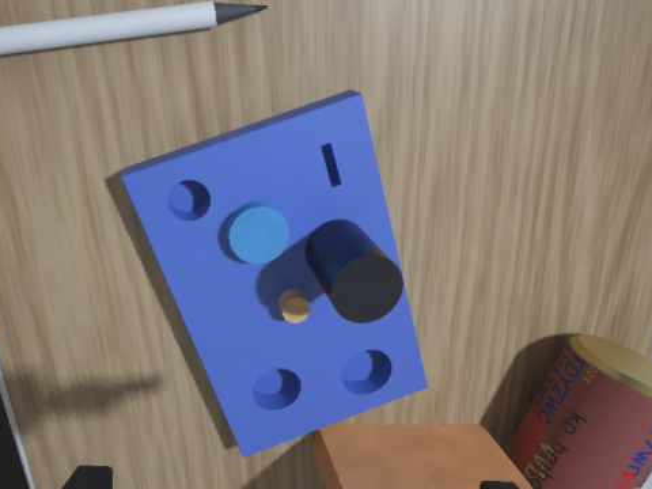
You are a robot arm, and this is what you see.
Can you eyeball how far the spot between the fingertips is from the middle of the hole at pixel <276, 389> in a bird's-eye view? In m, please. 0.080
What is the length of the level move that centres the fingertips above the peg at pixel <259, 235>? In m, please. 0.027
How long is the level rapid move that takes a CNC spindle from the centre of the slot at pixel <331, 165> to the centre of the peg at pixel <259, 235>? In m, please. 0.050
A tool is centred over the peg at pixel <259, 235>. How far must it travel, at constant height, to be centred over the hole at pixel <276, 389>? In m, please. 0.102
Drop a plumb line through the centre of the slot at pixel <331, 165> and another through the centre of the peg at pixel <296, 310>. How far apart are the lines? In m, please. 0.078
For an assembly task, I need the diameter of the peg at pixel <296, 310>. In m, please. 0.015
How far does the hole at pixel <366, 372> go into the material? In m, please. 0.014
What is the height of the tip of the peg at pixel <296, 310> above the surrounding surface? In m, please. 0.011
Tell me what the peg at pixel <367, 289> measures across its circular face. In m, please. 0.035
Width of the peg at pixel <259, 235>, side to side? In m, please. 0.031
